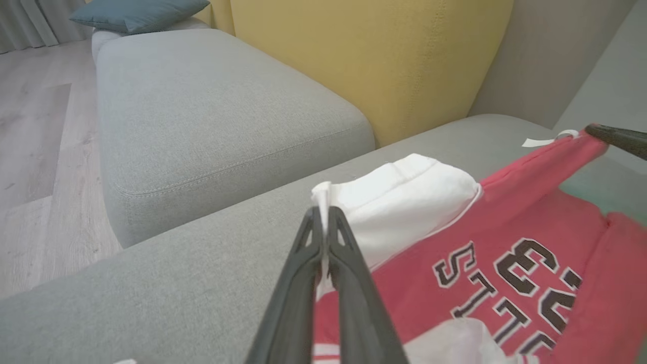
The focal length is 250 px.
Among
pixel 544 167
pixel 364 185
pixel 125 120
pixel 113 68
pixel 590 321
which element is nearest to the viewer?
pixel 364 185

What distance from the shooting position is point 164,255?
0.258 meters

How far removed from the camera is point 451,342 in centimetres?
17.8

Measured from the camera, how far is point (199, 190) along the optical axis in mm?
403

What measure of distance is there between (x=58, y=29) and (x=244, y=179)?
331.2cm

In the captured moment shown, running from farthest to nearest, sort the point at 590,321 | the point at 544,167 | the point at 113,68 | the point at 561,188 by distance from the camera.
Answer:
the point at 113,68, the point at 561,188, the point at 544,167, the point at 590,321

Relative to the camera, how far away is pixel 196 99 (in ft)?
1.733

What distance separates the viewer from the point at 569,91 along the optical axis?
1.838 ft

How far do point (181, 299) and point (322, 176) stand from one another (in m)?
0.239

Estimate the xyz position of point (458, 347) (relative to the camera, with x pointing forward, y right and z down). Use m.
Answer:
(0.175, 0.098, 0.112)

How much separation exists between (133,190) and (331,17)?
0.619 meters

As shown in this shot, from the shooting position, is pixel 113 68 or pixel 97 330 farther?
pixel 113 68

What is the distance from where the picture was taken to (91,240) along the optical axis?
2.243 ft

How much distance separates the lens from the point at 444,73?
0.530m

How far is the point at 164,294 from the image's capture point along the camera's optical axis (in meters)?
0.219

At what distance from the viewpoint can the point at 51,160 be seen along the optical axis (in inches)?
36.69

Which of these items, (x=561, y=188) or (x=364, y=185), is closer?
(x=364, y=185)

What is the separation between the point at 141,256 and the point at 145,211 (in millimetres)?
144

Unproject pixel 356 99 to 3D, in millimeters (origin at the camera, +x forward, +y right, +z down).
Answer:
(666, 89, -252)

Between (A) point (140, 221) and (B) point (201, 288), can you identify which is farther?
(A) point (140, 221)

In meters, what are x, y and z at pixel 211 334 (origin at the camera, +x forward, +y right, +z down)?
(0.193, -0.090, 0.113)

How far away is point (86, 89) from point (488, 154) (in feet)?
6.871

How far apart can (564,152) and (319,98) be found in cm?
47.7
